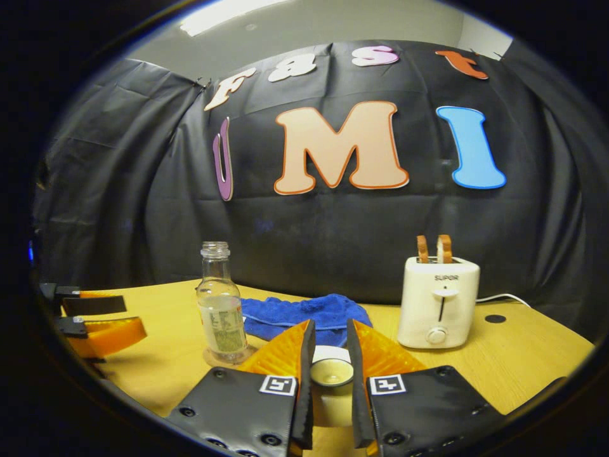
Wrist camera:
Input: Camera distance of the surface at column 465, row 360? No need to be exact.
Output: 170 mm
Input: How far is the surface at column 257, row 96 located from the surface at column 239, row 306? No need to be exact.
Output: 888 mm
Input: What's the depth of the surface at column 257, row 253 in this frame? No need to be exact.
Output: 676 mm
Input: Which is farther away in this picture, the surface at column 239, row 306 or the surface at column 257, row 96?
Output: the surface at column 257, row 96
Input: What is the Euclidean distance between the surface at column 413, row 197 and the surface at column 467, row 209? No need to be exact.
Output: 150 mm
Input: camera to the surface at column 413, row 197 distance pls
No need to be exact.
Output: 451 mm
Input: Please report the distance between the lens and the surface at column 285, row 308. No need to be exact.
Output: 431 mm
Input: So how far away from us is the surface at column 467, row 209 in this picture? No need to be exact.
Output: 385 mm
